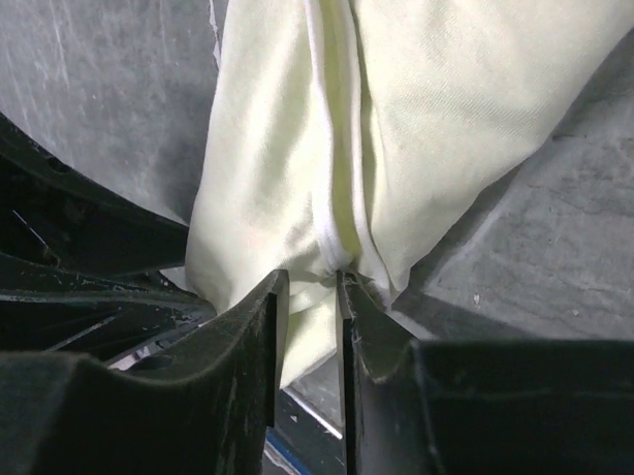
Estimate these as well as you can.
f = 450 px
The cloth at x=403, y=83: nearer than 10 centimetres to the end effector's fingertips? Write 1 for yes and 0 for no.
1
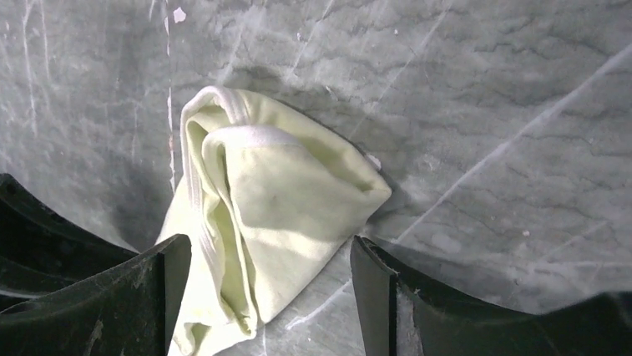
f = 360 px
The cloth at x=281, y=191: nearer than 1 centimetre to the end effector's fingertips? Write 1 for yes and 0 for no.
0
